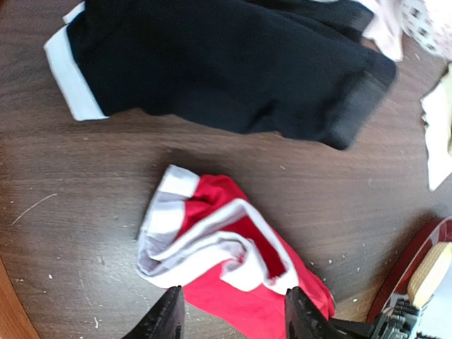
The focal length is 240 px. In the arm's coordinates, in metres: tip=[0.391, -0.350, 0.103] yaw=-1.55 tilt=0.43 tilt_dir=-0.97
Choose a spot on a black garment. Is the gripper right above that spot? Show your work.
Black garment: at (237, 66)
Going straight down, the gripper lands at: (203, 240)
Gap right in the image ≈ 0.024 m
Gap up in the image ≈ 0.108 m
Image right, in the arm's axes = (cos(yaw), sin(yaw)) = (cos(-1.55), sin(-1.55)) = (0.021, -1.000)
Image up, in the arm's axes = (-sin(yaw), cos(yaw)) = (1.000, 0.021)
Move = gap right × image right + gap up × image up = 0.024 × (0.021, -1.000) + 0.108 × (1.000, 0.021) = (0.109, -0.022) m
New position = tip + move = (0.391, -0.350) + (0.109, -0.022) = (0.500, -0.372) m
Length of the move = √(0.109² + (-0.022)²) = 0.111 m
Lined up (within 0.02 m)? 0.111 ≥ 0.02, so no
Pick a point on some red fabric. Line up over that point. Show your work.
Red fabric: at (255, 312)
Going straight down, the gripper lands at: (203, 240)
Gap right in the image ≈ 0.043 m
Gap up in the image ≈ -0.087 m
Image right, in the arm's axes = (cos(yaw), sin(yaw)) = (cos(-1.55), sin(-1.55)) = (0.021, -1.000)
Image up, in the arm's axes = (-sin(yaw), cos(yaw)) = (1.000, 0.021)
Move = gap right × image right + gap up × image up = 0.043 × (0.021, -1.000) + (-0.087) × (1.000, 0.021) = (-0.086, -0.045) m
New position = tip + move = (0.391, -0.350) + (-0.086, -0.045) = (0.305, -0.395) m
Length of the move = √((-0.086)² + (-0.045)²) = 0.097 m
Lined up to begin with (within 0.02 m)? 0.097 ≥ 0.02, so no
